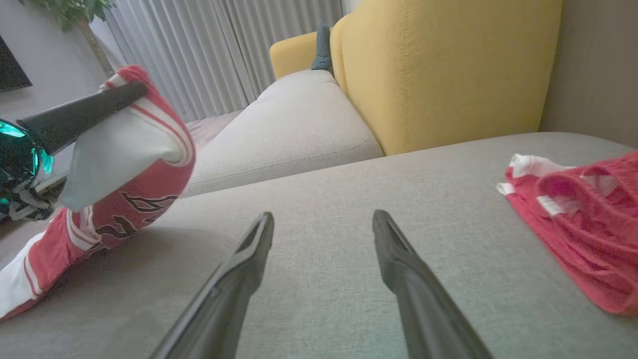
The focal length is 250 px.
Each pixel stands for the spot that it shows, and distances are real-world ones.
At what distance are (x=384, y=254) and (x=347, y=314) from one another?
0.367ft

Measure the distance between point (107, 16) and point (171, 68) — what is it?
36.27 inches

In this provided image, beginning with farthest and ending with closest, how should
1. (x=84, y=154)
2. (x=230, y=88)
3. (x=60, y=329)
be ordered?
1. (x=230, y=88)
2. (x=60, y=329)
3. (x=84, y=154)

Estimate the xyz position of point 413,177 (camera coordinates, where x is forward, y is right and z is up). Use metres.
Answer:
(0.318, 0.122, 0.029)

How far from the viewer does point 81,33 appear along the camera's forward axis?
2600 mm

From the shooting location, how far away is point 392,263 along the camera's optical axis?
0.267ft

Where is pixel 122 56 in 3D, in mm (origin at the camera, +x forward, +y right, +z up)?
(3187, -2644, 1921)

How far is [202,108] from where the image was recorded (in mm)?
3572

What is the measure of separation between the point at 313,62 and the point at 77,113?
7.889 feet

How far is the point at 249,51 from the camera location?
3232 mm

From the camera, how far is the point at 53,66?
225.6 centimetres

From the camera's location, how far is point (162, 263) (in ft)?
0.90

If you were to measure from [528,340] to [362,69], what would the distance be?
0.80 m

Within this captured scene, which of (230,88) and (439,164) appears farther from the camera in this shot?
(230,88)

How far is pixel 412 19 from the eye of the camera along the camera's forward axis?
0.41m

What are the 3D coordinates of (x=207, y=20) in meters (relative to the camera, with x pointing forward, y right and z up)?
(3.023, -1.415, 2.250)

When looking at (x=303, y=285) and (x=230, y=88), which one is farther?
(x=230, y=88)

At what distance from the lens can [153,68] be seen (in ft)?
10.72

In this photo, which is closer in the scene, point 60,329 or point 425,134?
point 60,329

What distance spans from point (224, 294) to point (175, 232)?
307 mm

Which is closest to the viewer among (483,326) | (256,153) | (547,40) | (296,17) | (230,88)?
(483,326)

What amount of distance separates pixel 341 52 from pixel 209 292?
5.361 feet

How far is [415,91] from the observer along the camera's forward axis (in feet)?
1.52
